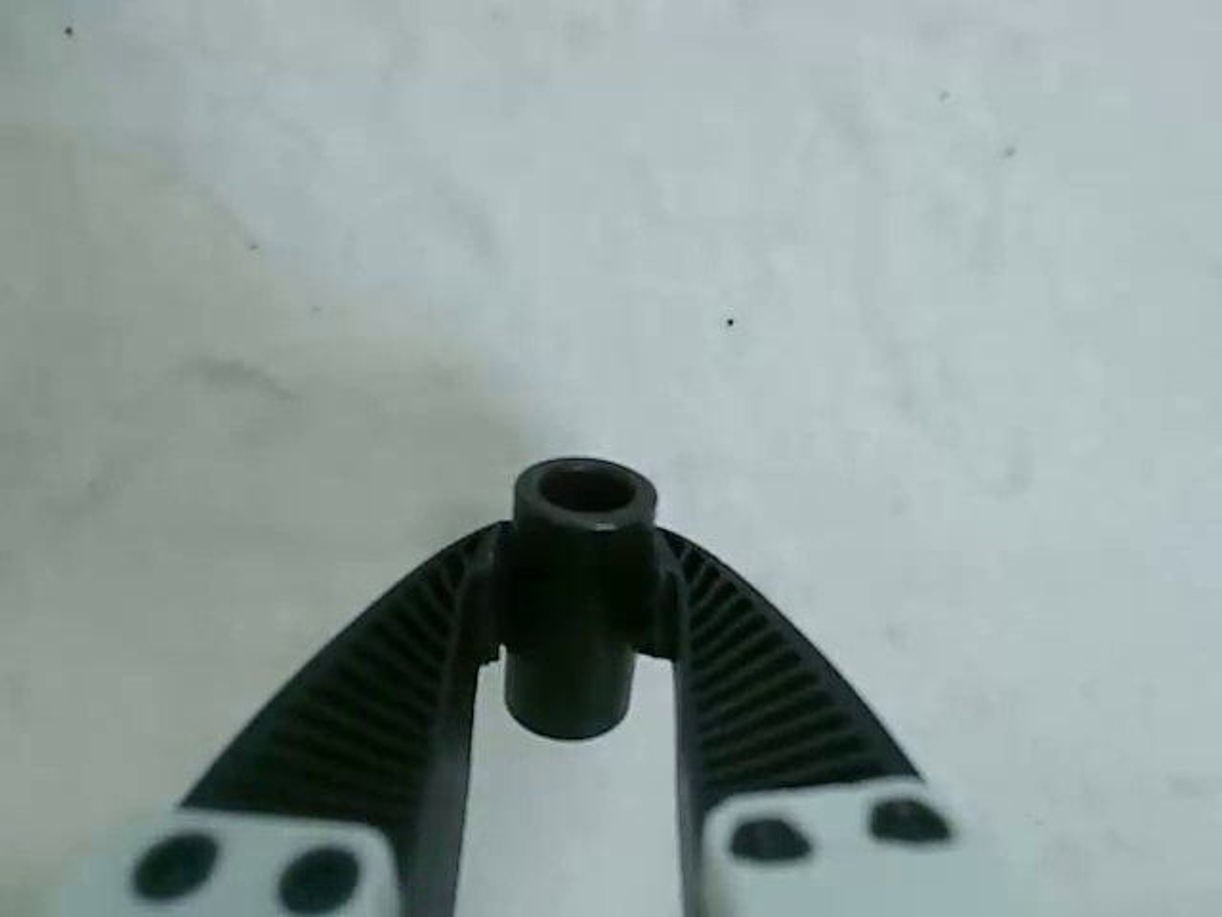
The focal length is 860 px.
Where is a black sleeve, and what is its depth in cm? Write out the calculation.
Location: (571, 629)
Edges: (588, 459), (588, 738)
Apparent size = 738 - 459 = 279 px
True size ≈ 4.2 cm
Depth = focal length × true size / apparent size = 860 × 4.2 / 279 = 12.9 cm
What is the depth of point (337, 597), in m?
0.15
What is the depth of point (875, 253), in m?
0.14
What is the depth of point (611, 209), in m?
0.14
